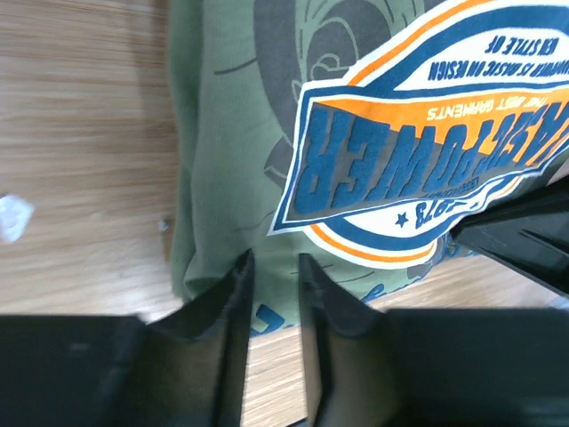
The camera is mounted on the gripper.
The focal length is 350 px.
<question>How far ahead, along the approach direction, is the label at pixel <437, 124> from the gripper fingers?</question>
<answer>28mm.</answer>
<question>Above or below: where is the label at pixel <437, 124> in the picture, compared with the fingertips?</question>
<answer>The label at pixel <437, 124> appears above the fingertips in the picture.</answer>
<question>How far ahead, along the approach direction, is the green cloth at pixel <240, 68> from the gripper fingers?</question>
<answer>7mm.</answer>
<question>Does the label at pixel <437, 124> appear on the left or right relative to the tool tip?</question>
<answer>From what I can see, right.</answer>
